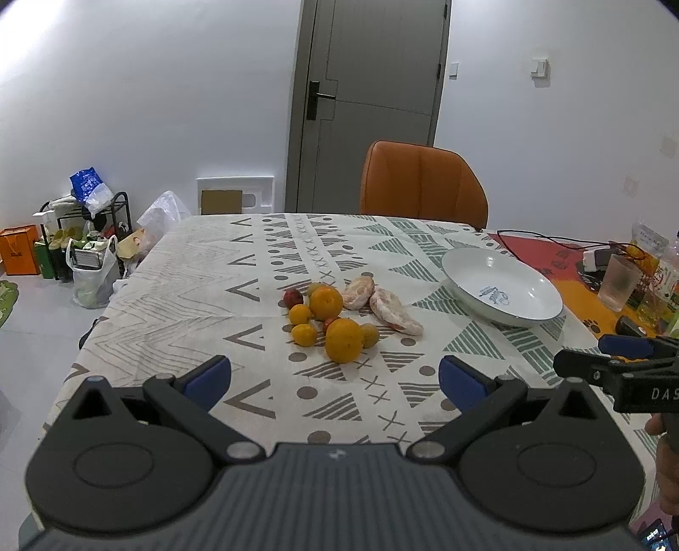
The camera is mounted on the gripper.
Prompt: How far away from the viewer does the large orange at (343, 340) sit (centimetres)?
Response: 29.3 centimetres.

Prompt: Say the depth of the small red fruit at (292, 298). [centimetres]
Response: About 36.8 centimetres from the camera.

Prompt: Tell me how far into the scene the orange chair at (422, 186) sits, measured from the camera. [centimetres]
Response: I'd estimate 96.7 centimetres.

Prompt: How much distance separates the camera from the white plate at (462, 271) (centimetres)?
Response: It's roughly 47.8 centimetres from the lens.

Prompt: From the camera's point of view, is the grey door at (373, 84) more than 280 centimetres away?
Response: Nope

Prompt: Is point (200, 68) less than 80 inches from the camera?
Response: Yep

